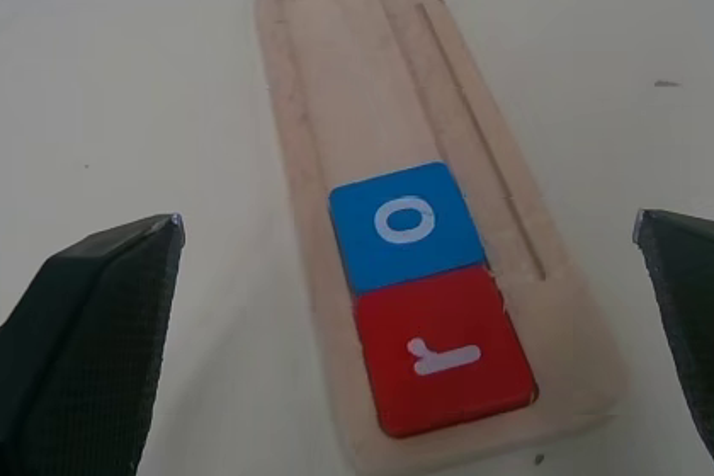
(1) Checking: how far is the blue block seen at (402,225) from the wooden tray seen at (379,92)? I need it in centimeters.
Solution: 5.7
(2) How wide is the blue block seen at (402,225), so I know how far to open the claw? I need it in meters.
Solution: 0.030
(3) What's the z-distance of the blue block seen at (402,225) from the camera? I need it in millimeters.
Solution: 151
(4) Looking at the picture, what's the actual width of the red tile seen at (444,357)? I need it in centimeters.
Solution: 2.9
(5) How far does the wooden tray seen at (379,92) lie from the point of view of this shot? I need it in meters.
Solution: 0.196
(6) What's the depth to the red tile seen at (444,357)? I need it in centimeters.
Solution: 13.0
